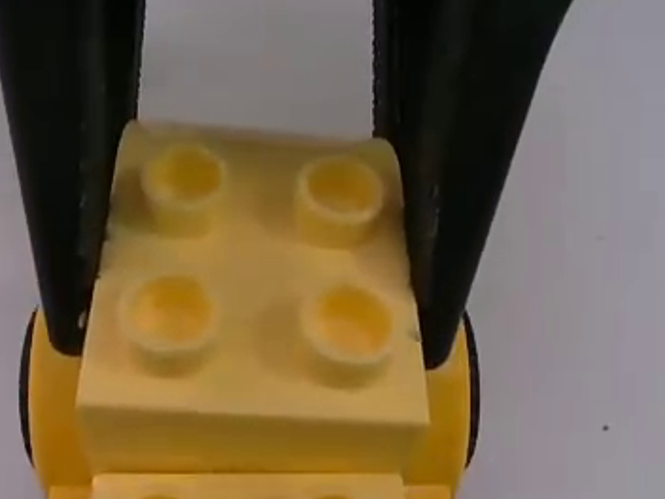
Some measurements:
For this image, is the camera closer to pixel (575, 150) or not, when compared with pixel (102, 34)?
nope
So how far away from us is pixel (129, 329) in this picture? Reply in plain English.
2.9 inches, roughly.
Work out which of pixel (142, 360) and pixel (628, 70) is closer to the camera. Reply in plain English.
Pixel (142, 360).
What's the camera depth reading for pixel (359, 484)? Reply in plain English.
3.0 inches.
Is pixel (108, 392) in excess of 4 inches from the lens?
nope
